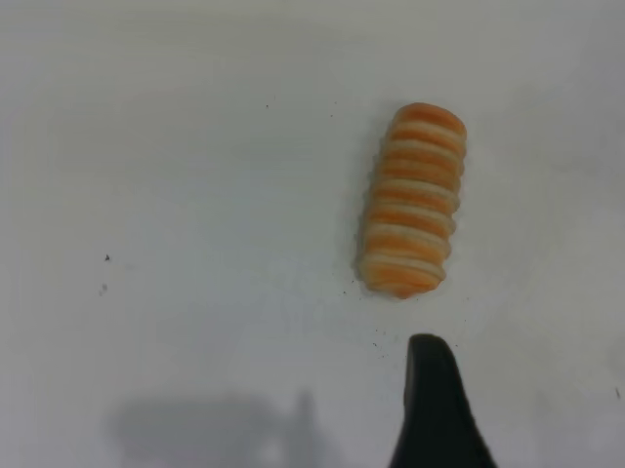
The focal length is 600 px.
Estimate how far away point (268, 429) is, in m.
0.40
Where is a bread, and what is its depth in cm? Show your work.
Position in the image: (411, 200)
Opposite edges: (392, 296), (433, 105)
Size in pixels = √((433 − 392)² + (296 − 105)²) = 195 px
True size ≈ 14.7 cm
Depth = focal length × true size ÷ size in pixels = 600 × 14.7 ÷ 195 = 45.2 cm
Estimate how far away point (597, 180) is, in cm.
48.6
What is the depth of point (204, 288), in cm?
41.7
